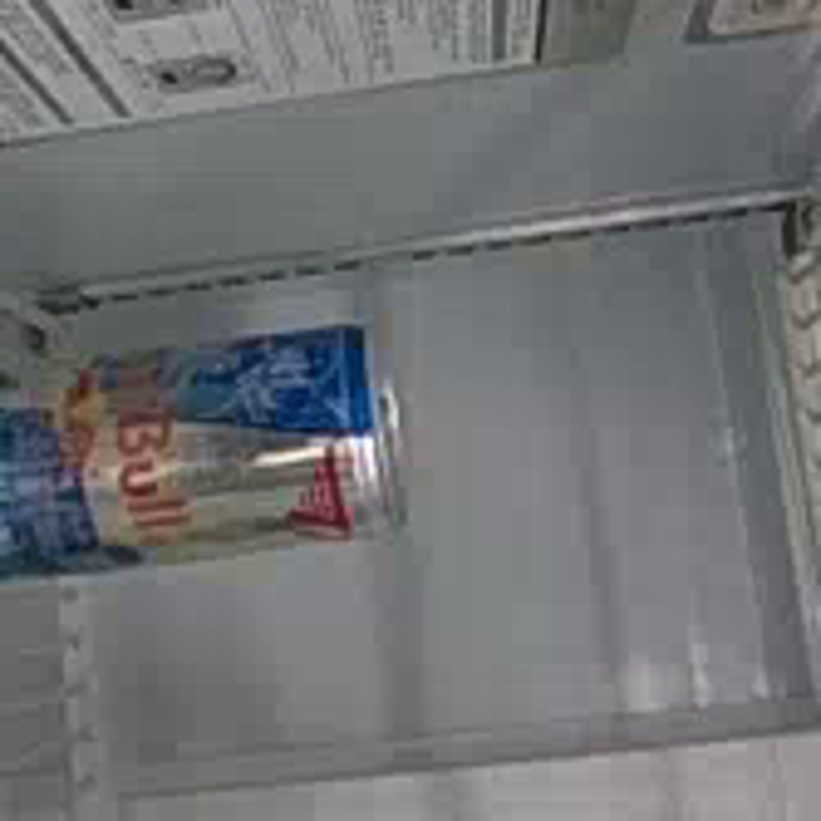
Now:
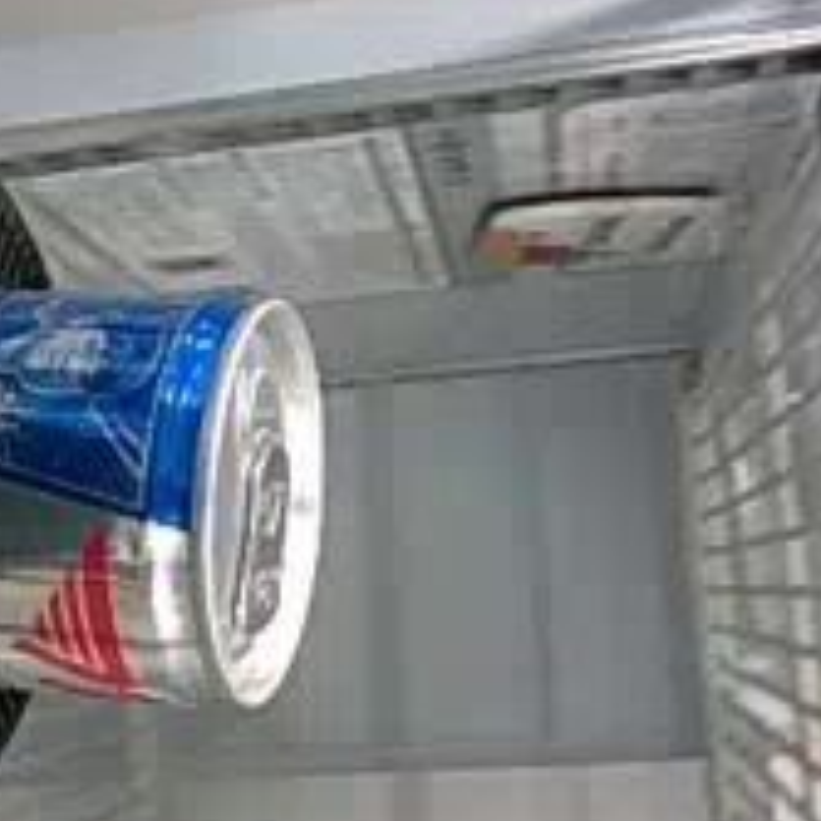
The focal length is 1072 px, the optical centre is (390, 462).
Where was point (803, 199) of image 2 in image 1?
out of view
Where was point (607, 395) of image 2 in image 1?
[672, 274]
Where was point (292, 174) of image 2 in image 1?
out of view
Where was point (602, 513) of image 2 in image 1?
[673, 425]
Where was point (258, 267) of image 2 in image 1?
[259, 4]
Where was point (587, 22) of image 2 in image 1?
out of view
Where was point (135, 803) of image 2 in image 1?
out of view
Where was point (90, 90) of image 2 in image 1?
out of view
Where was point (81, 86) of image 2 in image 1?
out of view
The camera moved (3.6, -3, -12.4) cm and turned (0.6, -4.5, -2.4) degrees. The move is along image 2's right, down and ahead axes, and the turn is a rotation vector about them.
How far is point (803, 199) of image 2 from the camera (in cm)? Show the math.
Same point in image 1: out of view, so can't triangulate
Depth ≈ 27.2 cm
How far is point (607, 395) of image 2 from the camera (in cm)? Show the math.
Same point in image 1: (672, 274)
Lens distortion: small
Without the rotation = (672, 274) rotated by (-0.6, 4.5, 2.4) degrees = (771, 295)
Parallax in x = 771 - 607 = 164 px
Pixels from centre = 771 - 390 = 381 px
Depth = (focal length * move right - pixels from centre * move ahead) / parallax = (1072 * 3.6 - 381 * (-12.4)) / 164 = (3859.2 - (-4724.4)) / 164 = 8583.6 / 164 = 52.3 cm
